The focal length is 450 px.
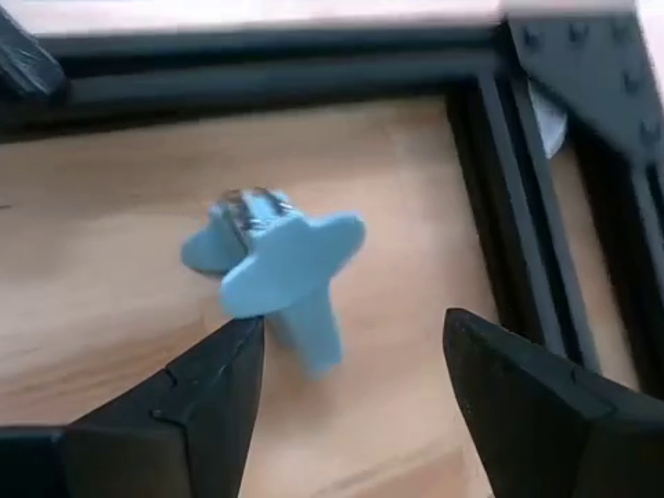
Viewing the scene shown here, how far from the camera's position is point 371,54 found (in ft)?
0.46

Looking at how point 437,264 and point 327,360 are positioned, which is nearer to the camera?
point 327,360

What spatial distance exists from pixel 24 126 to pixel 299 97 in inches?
3.06

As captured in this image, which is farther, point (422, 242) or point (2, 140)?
point (422, 242)

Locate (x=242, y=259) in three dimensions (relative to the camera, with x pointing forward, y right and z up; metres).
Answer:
(0.119, -0.024, -0.003)

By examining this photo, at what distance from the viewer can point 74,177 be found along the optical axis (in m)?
0.13

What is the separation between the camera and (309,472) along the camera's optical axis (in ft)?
0.45

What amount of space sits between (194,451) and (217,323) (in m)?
0.07

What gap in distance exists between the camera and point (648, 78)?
6.46 inches

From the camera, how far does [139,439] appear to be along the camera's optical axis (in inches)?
1.81

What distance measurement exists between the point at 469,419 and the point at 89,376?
0.10 metres

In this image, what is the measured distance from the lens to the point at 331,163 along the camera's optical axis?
0.15 metres

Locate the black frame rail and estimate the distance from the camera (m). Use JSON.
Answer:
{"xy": [559, 249], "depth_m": 0.149}

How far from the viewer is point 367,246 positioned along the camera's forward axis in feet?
0.50

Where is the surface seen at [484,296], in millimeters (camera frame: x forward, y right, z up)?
(163, 55, -17)

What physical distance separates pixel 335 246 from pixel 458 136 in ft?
0.25

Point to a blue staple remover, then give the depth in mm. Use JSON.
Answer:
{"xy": [275, 263], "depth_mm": 113}

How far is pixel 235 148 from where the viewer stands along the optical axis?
5.60 inches

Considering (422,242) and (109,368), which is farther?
(422,242)
